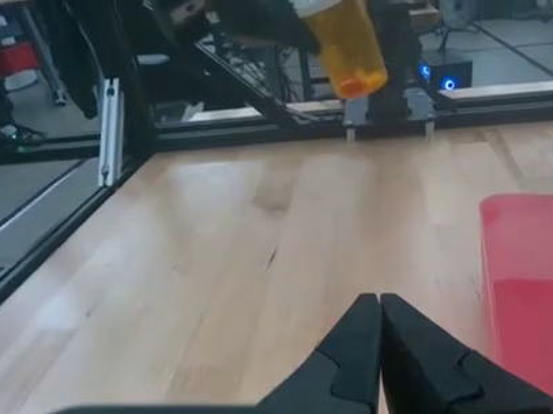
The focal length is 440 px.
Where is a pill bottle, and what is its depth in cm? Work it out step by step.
Pixel: (361, 52)
Edge pixels: (320, 52), (372, 28)
Size in pixels = √((372 - 320)² + (52 - 28)²) = 57 px
Real size ≈ 3.7 cm
Distance from the camera = focal length × real size / size in pixels = 440 × 3.7 / 57 = 28.6 cm
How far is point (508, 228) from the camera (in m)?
0.30
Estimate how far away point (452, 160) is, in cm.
51.3
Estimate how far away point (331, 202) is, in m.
0.46
